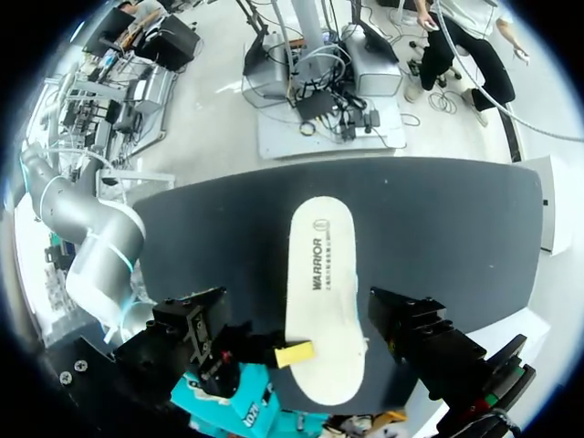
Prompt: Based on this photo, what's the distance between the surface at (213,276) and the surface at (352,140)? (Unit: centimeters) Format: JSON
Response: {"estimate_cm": 86.7}

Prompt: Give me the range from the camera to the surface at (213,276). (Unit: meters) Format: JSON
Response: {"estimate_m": 0.376}

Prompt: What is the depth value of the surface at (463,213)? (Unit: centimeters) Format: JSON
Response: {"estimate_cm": 25.1}

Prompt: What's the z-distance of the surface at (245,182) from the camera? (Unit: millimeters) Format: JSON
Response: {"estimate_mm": 337}

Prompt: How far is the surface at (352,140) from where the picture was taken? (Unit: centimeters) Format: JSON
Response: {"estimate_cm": 88.0}

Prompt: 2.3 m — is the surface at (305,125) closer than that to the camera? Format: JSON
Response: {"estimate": true}

